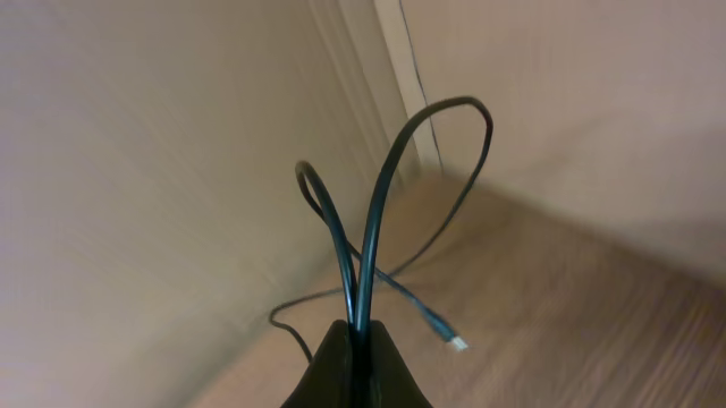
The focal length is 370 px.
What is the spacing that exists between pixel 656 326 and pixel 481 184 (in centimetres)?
18.7

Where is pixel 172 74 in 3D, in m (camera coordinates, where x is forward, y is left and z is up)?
(0.239, 0.122, 0.084)

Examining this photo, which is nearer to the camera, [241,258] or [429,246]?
[241,258]

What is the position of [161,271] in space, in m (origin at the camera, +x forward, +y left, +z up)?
(0.285, 0.154, -0.053)

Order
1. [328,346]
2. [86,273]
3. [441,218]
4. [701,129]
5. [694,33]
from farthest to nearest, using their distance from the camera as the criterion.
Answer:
[441,218]
[86,273]
[701,129]
[694,33]
[328,346]

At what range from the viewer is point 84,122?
0.718ft

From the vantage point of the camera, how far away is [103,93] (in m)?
0.219

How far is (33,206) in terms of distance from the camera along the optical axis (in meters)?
0.219

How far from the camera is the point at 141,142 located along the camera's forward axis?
0.796ft

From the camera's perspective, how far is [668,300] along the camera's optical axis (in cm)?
26.6

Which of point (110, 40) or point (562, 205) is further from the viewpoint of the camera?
point (562, 205)

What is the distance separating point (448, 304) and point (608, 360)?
119 mm

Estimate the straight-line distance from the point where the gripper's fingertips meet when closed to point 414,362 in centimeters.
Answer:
22.8

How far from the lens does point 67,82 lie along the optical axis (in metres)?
0.207

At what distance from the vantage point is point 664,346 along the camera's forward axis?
0.250 meters

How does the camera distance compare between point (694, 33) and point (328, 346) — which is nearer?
point (328, 346)

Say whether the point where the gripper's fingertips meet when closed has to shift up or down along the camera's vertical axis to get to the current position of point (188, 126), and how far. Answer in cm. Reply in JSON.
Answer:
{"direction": "up", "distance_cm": 8.9}

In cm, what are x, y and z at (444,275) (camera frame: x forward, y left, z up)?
(33.9, -7.8, -6.7)

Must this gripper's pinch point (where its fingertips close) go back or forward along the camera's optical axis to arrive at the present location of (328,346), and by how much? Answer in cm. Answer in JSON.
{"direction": "back", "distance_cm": 1.9}

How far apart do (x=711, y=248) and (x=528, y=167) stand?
0.134m

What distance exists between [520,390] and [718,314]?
145 mm

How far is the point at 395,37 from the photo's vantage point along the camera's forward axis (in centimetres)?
32.7

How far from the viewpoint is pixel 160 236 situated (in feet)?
0.902

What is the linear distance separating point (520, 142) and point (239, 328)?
1.015ft

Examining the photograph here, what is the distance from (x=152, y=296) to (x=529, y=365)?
0.293 m

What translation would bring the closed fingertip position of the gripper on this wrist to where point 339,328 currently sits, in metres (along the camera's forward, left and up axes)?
(-0.009, 0.004, 0.006)

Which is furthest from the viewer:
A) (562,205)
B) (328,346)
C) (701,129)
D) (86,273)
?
(562,205)
